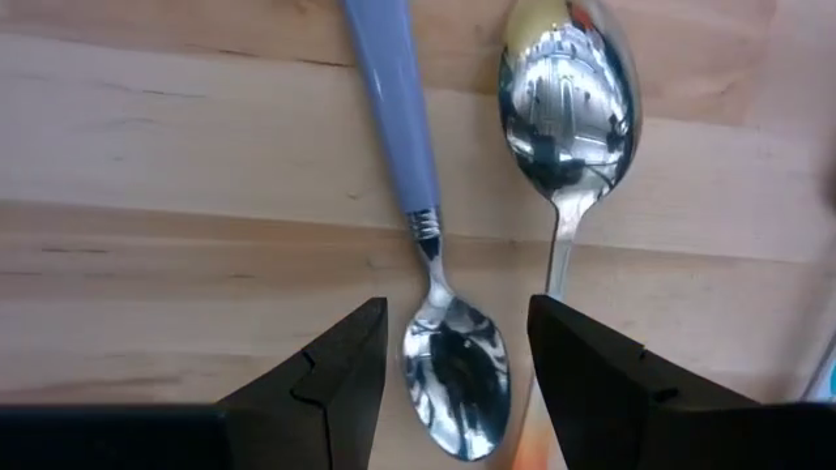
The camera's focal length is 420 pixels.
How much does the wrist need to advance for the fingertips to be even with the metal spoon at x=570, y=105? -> Looks like 22 millimetres.
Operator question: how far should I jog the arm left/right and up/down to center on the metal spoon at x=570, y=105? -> Go 30 millimetres to the right and 51 millimetres up.
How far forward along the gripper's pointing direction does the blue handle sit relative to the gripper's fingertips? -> I'd say 28 millimetres.
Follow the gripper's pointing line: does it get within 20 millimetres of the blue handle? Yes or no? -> no
